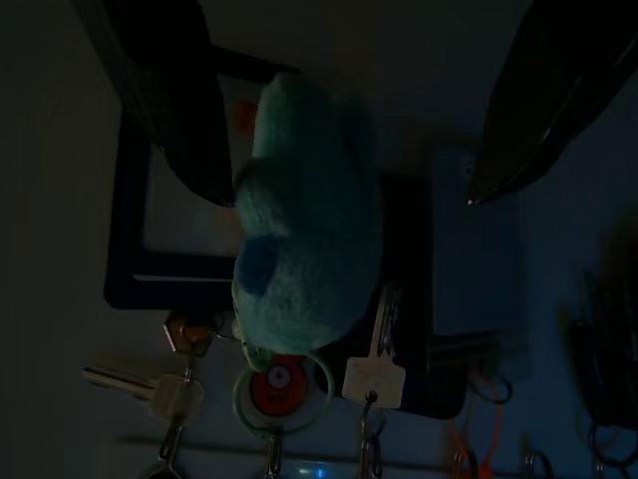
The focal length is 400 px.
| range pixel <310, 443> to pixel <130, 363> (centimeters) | 7.9 |
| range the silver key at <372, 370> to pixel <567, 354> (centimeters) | 11.2 |
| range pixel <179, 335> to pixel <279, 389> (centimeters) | 4.5 |
